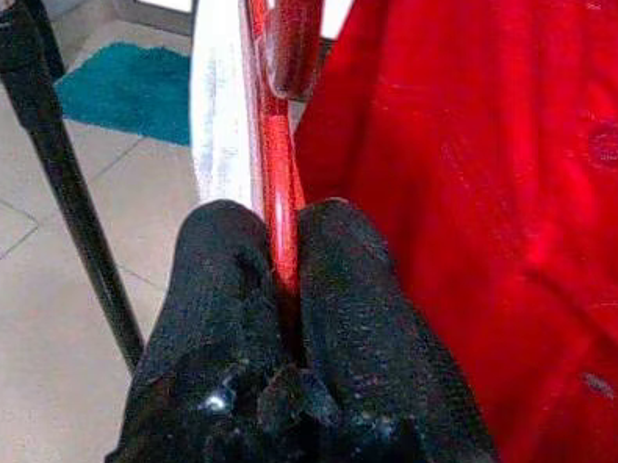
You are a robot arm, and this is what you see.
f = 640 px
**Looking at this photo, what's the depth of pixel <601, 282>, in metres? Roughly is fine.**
about 0.26 metres

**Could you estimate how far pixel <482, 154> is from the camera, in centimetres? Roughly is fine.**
about 27 centimetres

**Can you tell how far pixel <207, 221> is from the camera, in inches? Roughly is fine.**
about 3 inches

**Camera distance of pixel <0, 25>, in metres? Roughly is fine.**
about 0.31 metres

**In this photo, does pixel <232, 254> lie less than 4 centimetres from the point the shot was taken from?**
no

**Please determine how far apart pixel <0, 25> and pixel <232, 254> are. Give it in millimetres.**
about 296 millimetres

